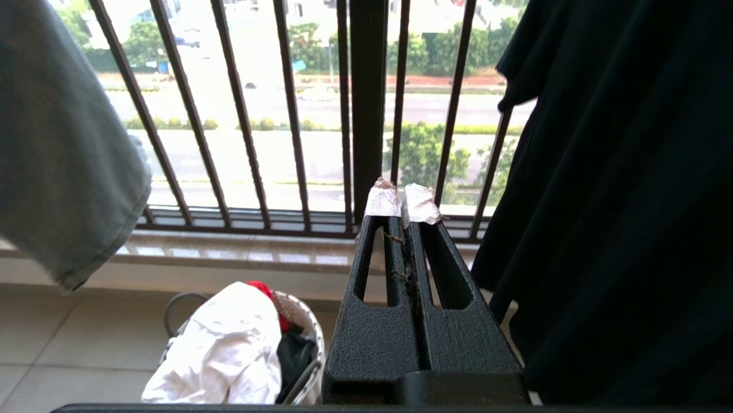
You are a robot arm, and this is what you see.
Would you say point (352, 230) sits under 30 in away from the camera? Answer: nope
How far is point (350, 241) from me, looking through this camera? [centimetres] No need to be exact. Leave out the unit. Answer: 128
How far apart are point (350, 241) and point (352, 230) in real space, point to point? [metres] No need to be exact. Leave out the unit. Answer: 0.04
